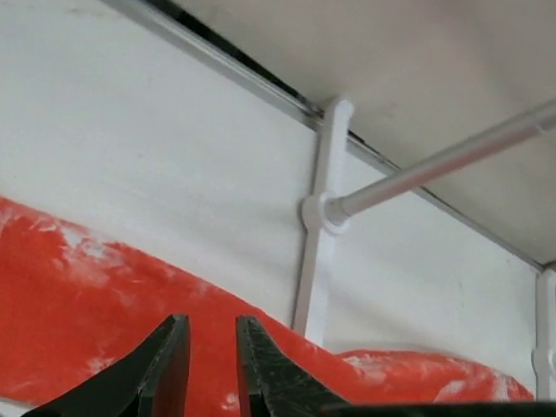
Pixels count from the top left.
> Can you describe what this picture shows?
A gripper's two black fingers point toward a crinkled red item with pale patches, lying against a white surface with white bracket-like pieces and a light-colored rod.
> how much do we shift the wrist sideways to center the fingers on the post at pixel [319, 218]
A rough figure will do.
Right 11 cm.
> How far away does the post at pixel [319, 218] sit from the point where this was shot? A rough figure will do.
Approx. 57 cm.
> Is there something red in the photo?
Yes, there is.
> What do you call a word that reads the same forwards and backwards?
It is called a palindrome.
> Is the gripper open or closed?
It's open.
